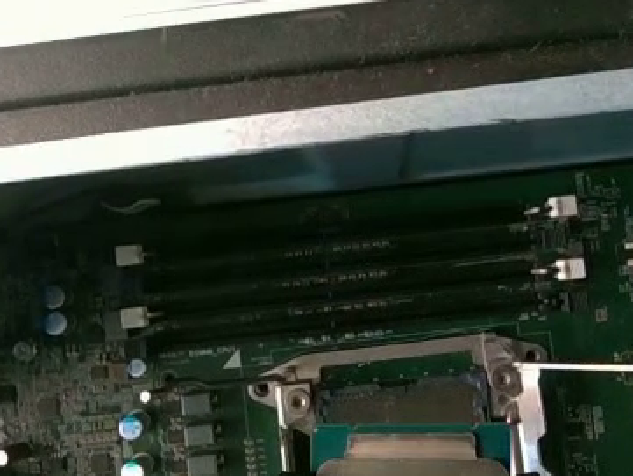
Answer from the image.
The spot at pixel (107,83) is it farther from camera than the spot at pixel (95,408)? (yes/no)
=> no
The spot at pixel (581,137) is it farther from camera than the cpu cover at (609,438)? (yes/no)
=> no
The spot at pixel (81,95) is it farther from camera than the spot at pixel (528,295)? (yes/no)
=> no
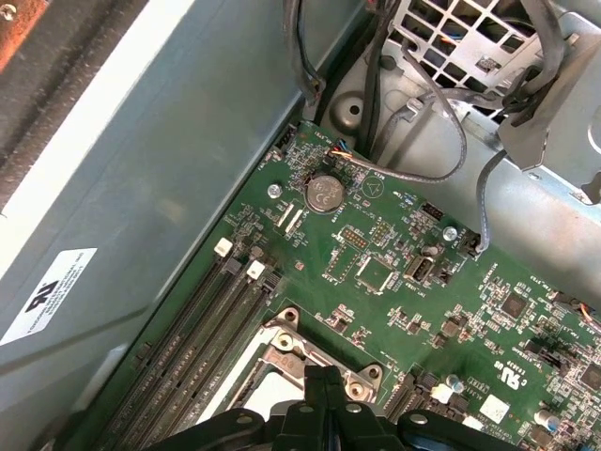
The coin cell battery at (325,192) is it farther from camera than the spot at pixel (26,182)? (yes/no)
=> yes
The spot at pixel (543,113) is it farther from camera than the spot at pixel (568,340)? (yes/no)
=> no
The spot at pixel (53,216) is it farther from camera than the spot at pixel (200,388)? (yes/no)
=> no
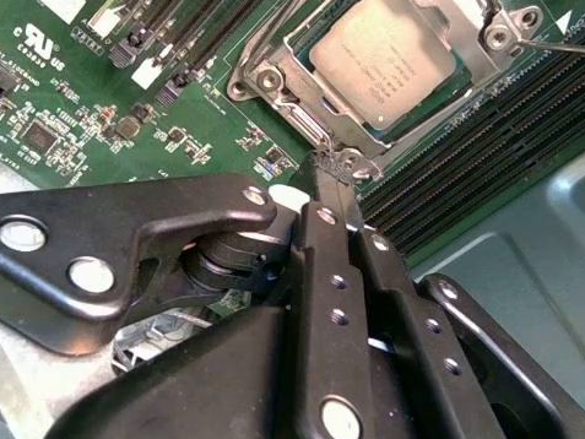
The cpu cover at (298,106) is it farther from camera than the spot at pixel (505,364)? (yes/no)
=> yes
The spot at pixel (1,135) is it farther from camera than the spot at pixel (47,429)? (yes/no)
=> yes
The spot at pixel (302,345) is it farther from camera than the spot at pixel (550,134)? (yes/no)
=> no
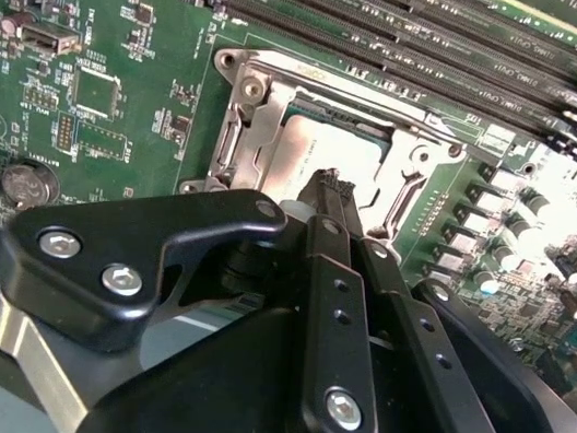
The spot at pixel (54,328) is it farther from camera than the cpu cover at (246,129)? (yes/no)
=> no
The spot at pixel (401,320) is it farther from camera than the spot at pixel (457,426)? (yes/no)
=> yes
The spot at pixel (174,176) is it farther from camera than the spot at pixel (523,384)? (yes/no)
=> yes
